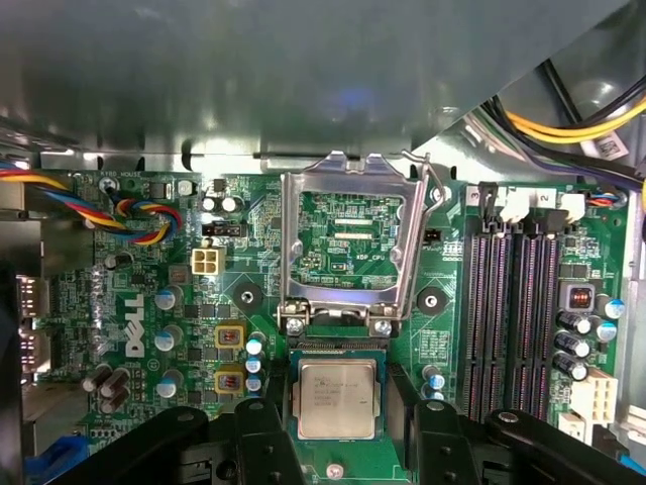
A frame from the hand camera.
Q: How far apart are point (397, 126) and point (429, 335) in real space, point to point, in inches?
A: Around 3.6in.
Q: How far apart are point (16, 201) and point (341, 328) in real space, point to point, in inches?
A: Around 4.8in.
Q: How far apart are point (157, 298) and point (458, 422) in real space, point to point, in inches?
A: Around 4.5in.
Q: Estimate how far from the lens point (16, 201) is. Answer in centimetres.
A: About 13.2cm.
